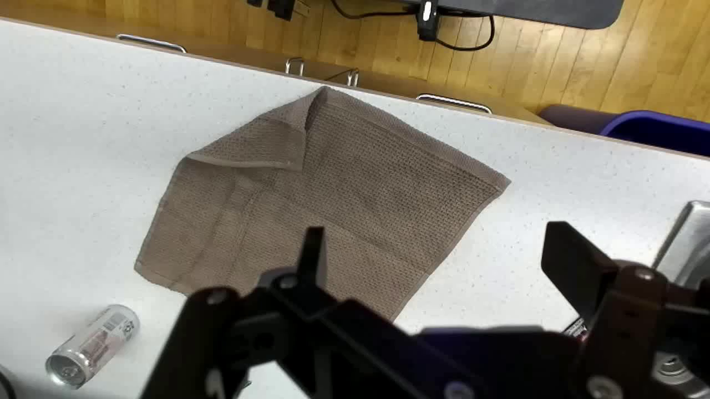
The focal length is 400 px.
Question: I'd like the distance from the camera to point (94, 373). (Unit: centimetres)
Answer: 51.3 cm

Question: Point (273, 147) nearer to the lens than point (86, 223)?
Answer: yes

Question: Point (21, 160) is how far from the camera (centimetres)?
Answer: 52.6 cm

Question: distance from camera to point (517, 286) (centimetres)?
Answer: 50.4 cm

